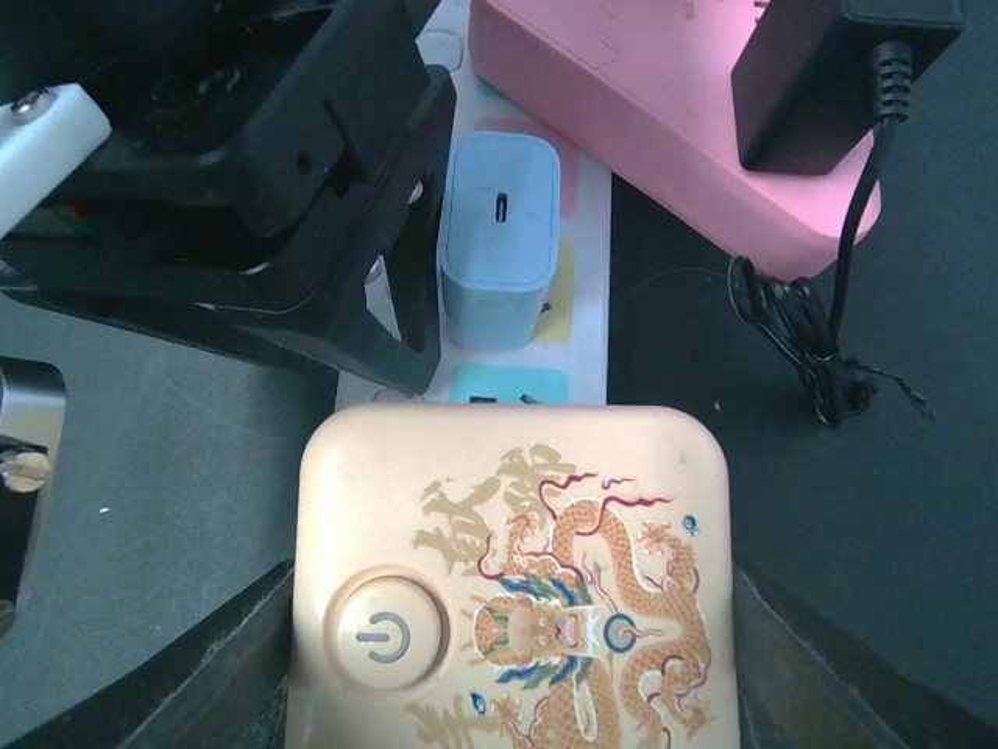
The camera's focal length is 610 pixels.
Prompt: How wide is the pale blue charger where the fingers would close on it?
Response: about 1.1 in

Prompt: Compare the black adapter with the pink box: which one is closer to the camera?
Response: the black adapter

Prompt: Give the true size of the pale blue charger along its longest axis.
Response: about 2.3 in

